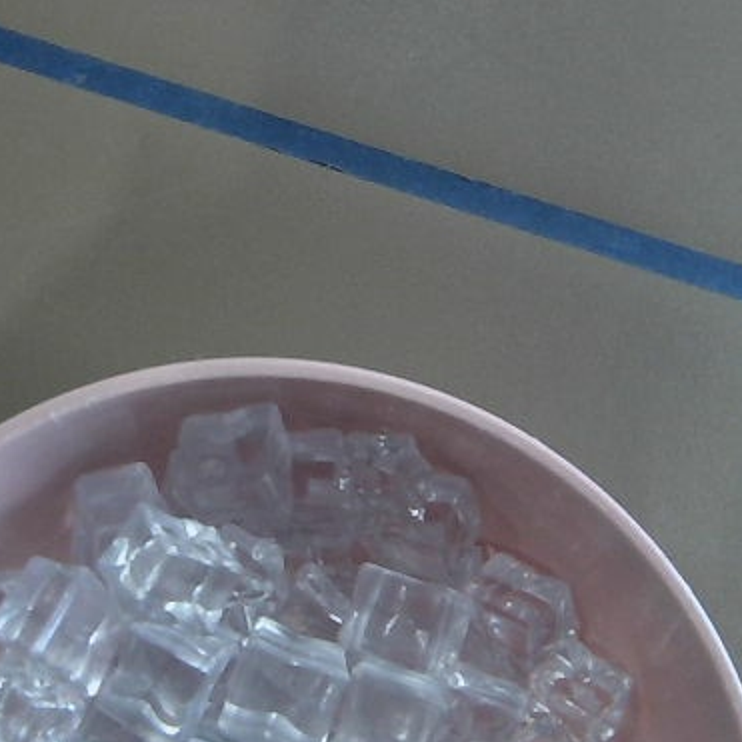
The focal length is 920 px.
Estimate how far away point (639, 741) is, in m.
0.220
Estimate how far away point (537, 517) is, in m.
0.220
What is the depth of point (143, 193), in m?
0.276
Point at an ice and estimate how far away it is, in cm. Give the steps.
Location: (285, 685)
Endpoints: (231, 672), (333, 712)
Size in the image = √((333 − 231)² + (712 − 672)²) = 110 px
Real size ≈ 2.6 cm
Depth = focal length × real size ÷ size in the image = 920 × 2.6 ÷ 110 = 21.7 cm
